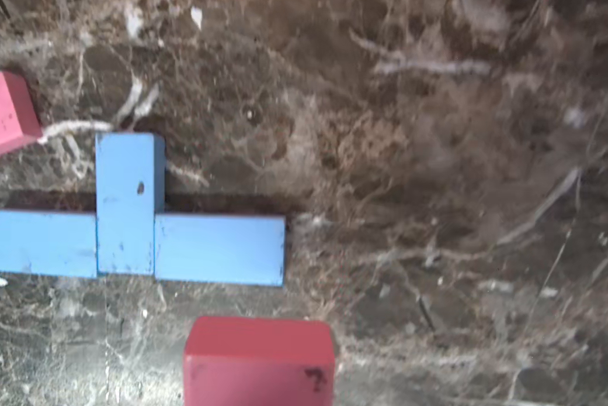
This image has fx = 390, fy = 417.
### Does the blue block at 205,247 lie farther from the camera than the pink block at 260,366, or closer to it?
farther

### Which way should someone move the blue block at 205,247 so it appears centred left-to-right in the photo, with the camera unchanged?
right

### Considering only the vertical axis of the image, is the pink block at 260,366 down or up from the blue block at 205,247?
down

